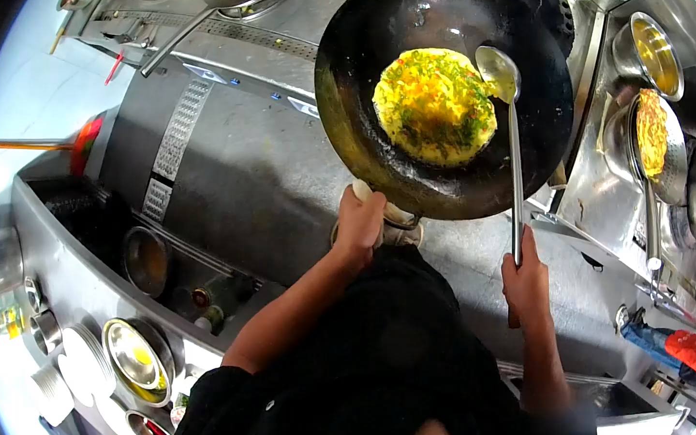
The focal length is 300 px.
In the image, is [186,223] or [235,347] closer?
[235,347]

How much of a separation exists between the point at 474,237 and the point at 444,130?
992mm

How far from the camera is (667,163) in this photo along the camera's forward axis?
0.442 m

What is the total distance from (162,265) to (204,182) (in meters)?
0.507

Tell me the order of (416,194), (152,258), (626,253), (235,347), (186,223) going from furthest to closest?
(186,223) → (152,258) → (626,253) → (416,194) → (235,347)

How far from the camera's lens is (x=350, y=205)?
1.402ft

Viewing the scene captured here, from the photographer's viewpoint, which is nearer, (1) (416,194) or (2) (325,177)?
(1) (416,194)

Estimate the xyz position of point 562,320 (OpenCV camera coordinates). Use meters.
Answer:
(1.349, 0.664, 1.461)

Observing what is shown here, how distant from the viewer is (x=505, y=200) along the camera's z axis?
0.476m

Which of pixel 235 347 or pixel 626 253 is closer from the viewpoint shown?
pixel 235 347

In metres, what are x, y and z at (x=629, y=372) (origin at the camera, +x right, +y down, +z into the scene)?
(2.522, 1.451, 1.523)

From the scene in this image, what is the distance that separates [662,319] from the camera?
1301 millimetres

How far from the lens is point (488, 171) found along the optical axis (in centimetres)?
54.2

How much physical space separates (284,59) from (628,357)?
333.5 centimetres

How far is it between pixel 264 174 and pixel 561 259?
5.609 ft

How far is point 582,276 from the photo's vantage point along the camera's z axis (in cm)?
143.4

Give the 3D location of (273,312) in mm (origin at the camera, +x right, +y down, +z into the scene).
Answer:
(-104, 124, 379)

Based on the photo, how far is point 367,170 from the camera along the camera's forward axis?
0.466m

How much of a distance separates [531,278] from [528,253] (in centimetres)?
4.4

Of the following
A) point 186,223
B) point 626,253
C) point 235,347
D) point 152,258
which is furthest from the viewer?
point 186,223

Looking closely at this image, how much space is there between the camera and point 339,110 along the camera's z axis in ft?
1.572

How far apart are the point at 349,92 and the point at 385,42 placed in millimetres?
135

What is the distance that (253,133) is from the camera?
4.622 feet
